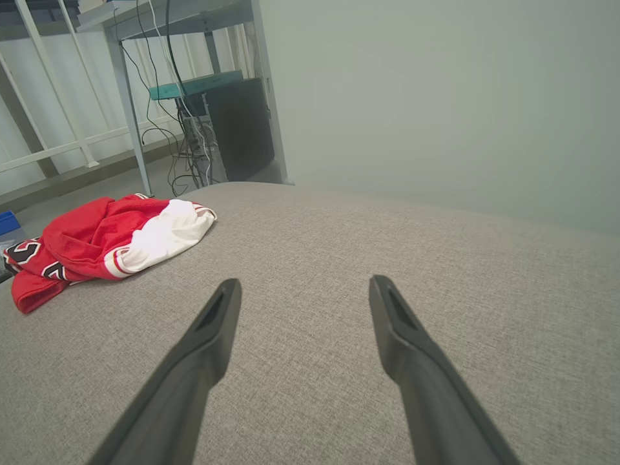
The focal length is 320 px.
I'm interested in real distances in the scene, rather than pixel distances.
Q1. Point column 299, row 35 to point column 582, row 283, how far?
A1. About 27.0 inches.

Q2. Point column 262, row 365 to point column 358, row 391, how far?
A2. About 2.6 inches.

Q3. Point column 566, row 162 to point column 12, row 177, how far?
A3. About 93.9 inches.

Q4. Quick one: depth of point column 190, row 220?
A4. About 14.9 inches.

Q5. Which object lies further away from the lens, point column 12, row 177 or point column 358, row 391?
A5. Point column 12, row 177.

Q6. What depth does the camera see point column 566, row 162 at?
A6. About 21.0 inches.

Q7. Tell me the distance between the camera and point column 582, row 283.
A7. About 9.6 inches.

